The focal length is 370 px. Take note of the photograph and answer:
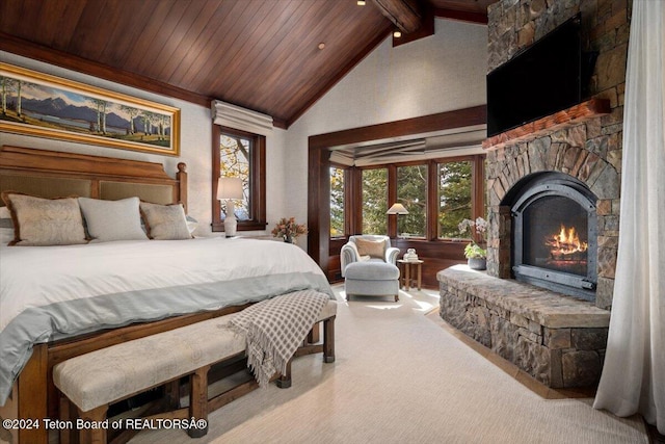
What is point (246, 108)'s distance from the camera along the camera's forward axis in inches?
213

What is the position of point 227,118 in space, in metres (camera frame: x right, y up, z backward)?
(-1.44, 1.42, -5.07)

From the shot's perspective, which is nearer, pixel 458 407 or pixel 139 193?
pixel 458 407

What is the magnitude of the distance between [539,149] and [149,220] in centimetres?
359

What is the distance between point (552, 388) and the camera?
95.9 inches

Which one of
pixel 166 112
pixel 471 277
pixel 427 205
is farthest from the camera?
pixel 427 205

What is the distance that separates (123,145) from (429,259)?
4.68 meters

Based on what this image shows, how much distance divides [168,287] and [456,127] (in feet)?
11.7

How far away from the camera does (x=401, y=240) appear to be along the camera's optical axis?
21.7 feet

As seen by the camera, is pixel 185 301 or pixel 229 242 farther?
pixel 229 242

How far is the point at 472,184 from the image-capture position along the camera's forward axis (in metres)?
6.02

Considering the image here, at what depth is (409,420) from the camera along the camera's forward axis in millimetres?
2049

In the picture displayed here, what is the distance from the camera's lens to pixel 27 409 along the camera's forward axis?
174 centimetres

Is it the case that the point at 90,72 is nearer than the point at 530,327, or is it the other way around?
the point at 530,327

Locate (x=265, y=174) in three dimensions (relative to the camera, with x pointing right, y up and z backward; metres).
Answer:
(-1.05, 0.75, -5.81)

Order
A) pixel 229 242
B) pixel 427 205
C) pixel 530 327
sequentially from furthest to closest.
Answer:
pixel 427 205 → pixel 229 242 → pixel 530 327

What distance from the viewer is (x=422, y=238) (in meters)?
6.49

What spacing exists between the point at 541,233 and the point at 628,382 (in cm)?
150

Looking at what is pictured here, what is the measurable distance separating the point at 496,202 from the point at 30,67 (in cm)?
461

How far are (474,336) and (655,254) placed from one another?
173cm

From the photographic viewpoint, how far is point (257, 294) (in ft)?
9.37

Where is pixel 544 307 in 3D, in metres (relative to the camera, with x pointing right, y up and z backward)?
(1.47, -0.59, -2.57)

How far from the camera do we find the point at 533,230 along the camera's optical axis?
11.2ft
